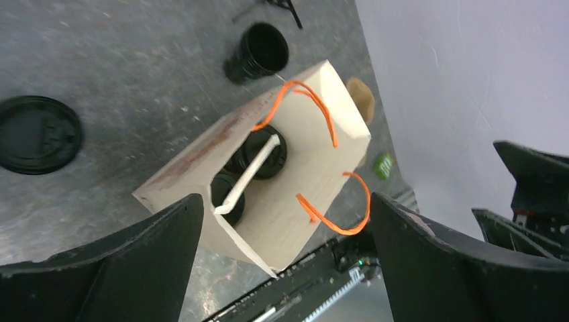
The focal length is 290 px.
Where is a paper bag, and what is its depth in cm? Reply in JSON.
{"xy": [267, 238], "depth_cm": 33.2}
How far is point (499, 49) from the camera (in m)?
0.671
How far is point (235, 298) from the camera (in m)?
0.520
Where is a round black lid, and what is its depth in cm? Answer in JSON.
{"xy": [40, 124], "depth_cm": 35.1}
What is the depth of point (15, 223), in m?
0.355
